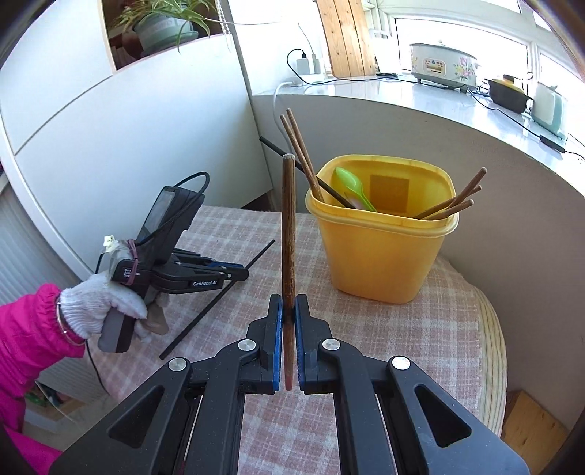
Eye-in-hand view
I'd like the distance from the camera to the yellow container at (380, 234). In millimetres, please. No need to be exact.
167 millimetres.

How far is the yellow container at (380, 234) located from the brown chopstick at (288, 234), in millimetres? No need to be exact.
100 millimetres.

Compute the depth of the brown chopstick at (288, 234) in camera coordinates. In millimetres, please. No need to be exact.
97 millimetres.

What distance is the green spoon at (353, 187) from the camera at, in millimetres? No need to be exact.
240 millimetres.

Given the point at (344, 111) and the point at (329, 172), return the one farther from the camera.
The point at (344, 111).

When you look at this photo, can you tell me which of the two, the point at (258, 339) or the point at (300, 112), is positioned farther away from the camera that took it?
The point at (300, 112).

How long would a straight line from the green spoon at (353, 187) to the point at (258, 339) be, in millimetres? No need to be exact.
204 millimetres.

